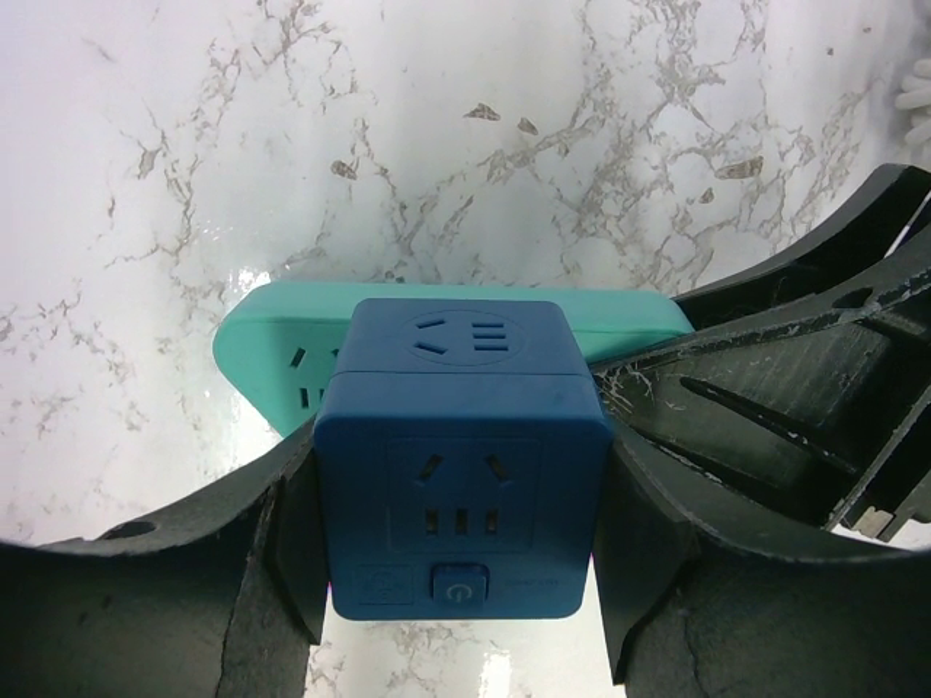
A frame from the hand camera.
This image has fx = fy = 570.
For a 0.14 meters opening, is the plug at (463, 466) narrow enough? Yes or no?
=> Yes
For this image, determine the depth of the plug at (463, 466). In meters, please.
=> 0.113 meters
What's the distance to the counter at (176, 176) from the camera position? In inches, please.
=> 8.5 inches
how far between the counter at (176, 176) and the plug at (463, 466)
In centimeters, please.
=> 17.6 centimeters
